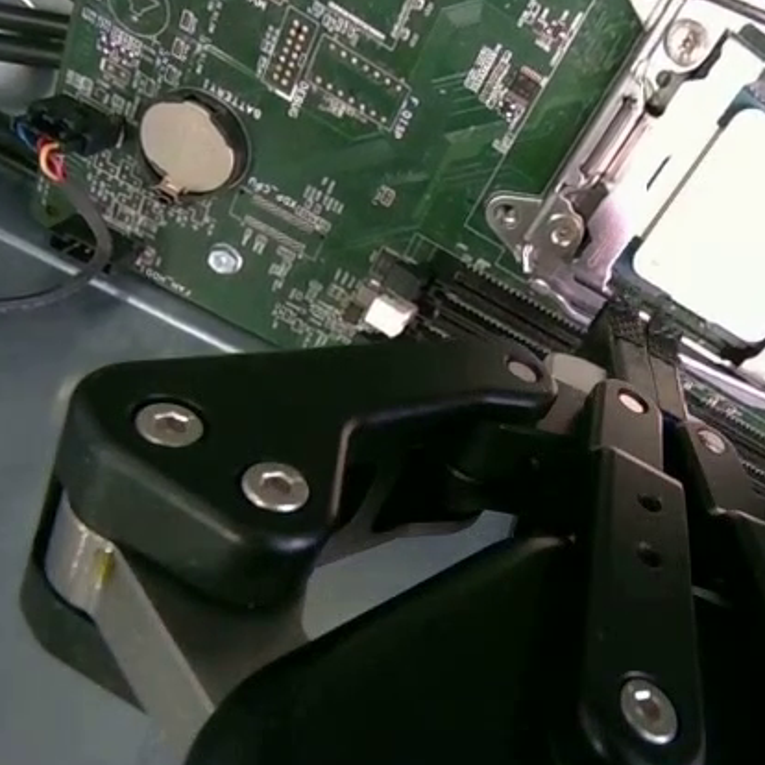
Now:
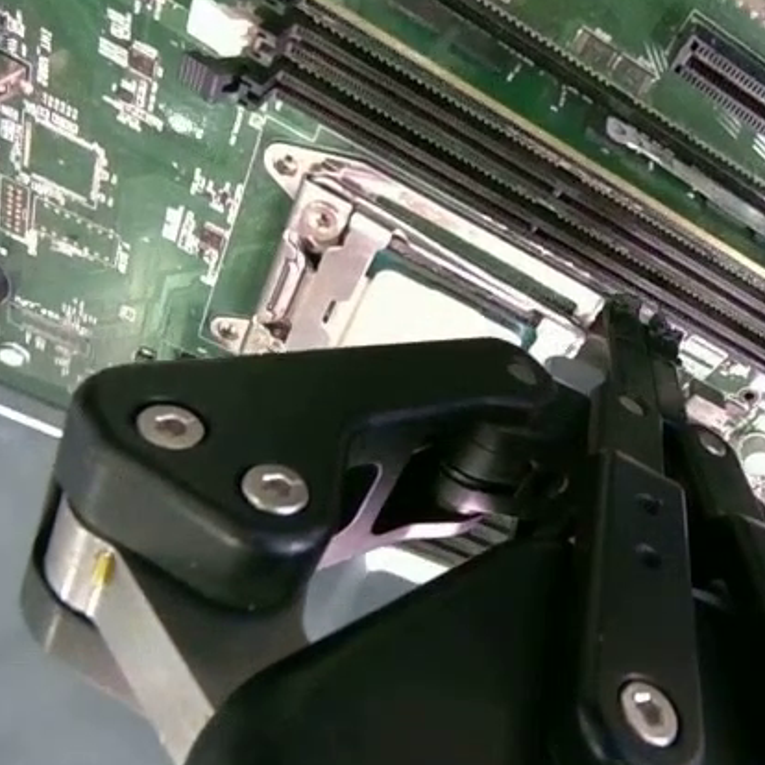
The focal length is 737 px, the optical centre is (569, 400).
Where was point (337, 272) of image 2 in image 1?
[684, 117]
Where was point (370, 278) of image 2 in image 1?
[723, 124]
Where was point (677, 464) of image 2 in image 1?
on the gripper
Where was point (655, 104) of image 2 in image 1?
out of view
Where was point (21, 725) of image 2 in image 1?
hidden
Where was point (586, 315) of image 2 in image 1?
out of view
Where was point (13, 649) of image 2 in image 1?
hidden
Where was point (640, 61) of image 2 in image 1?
out of view
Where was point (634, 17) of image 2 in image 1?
out of view
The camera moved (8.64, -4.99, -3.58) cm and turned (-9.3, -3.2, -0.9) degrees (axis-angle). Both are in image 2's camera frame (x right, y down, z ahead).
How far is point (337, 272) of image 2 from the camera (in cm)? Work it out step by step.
Same point in image 1: (684, 117)
Lens distortion: small
Without the rotation = (684, 117) rotated by (9.3, 3.2, 0.9) degrees = (744, -33)
Disparity in x = 744 - 337 = 407 px
Pixels from centre = 744 - 569 = 175 px
Depth = (focal length * move right - pixels from centre * move ahead) / disparity = (737 * 8.64 - 175 * (-3.58)) / 407 = (6367.68 - (-626.5)) / 407 = 6994.18 / 407 = 17.2 cm
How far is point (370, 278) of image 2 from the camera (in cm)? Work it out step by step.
Same point in image 1: (723, 124)
Lens distortion: small
Without the rotation = (723, 124) rotated by (9.3, 3.2, 0.9) degrees = (787, -25)
Disparity in x = 787 - 370 = 417 px
Pixels from centre = 787 - 569 = 218 px
Depth = (focal length * move right - pixels from centre * move ahead) / disparity = (737 * 8.64 - 218 * (-3.58)) / 417 = (6367.68 - (-780.44)) / 417 = 7148.12 / 417 = 17.1 cm
